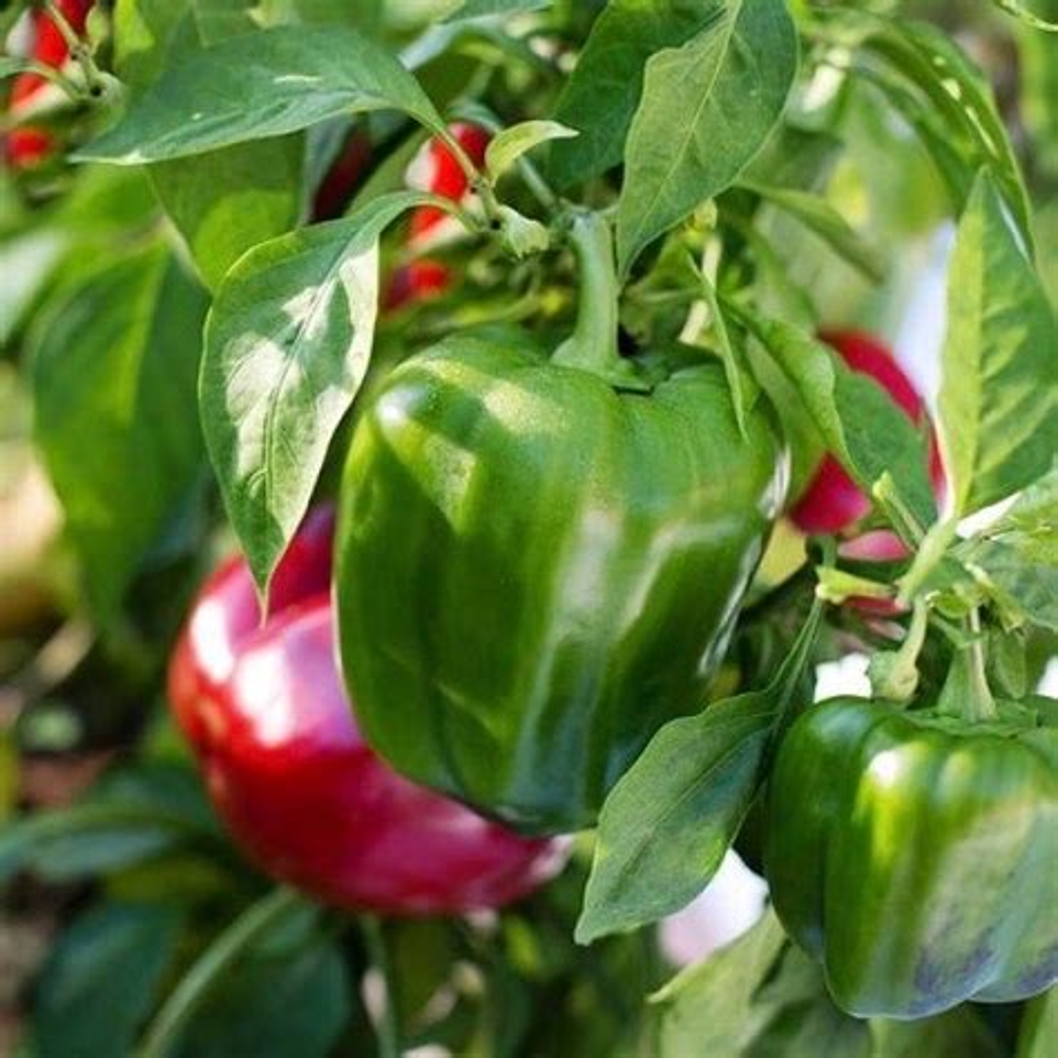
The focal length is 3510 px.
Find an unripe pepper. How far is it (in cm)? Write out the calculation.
Pixel: (543, 556)
Edges: (458, 793), (606, 231)
Size in pixels = √((606 − 458)² + (793 − 231)²) = 581 px
Actual size ≈ 10.8 cm
Depth = focal length × actual size / size in pixels = 3510 × 10.8 / 581 = 65.2 cm
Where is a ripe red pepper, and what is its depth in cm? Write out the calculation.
Pixel: (326, 760)
Edges: (197, 603), (451, 911)
Size in pixels = √((451 − 197)² + (911 − 603)²) = 399 px
Actual size ≈ 9.3 cm
Depth = focal length × actual size / size in pixels = 3510 × 9.3 / 399 = 81.8 cm
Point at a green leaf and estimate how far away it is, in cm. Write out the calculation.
Pixel: (289, 367)
Edges: (257, 581), (364, 206)
Size in pixels = √((364 − 257)² + (581 − 206)²) = 390 px
Actual size ≈ 6.8 cm
Depth = focal length × actual size / size in pixels = 3510 × 6.8 / 390 = 61.2 cm
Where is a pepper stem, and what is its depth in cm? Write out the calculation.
Pixel: (597, 309)
Edges: (585, 210), (612, 385)
Size in pixels = √((612 − 585)² + (385 − 210)²) = 177 px
Actual size ≈ 3.3 cm
Depth = focal length × actual size / size in pixels = 3510 × 3.3 / 177 = 65.4 cm
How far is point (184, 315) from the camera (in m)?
0.904
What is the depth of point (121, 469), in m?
0.909
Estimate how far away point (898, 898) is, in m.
0.611
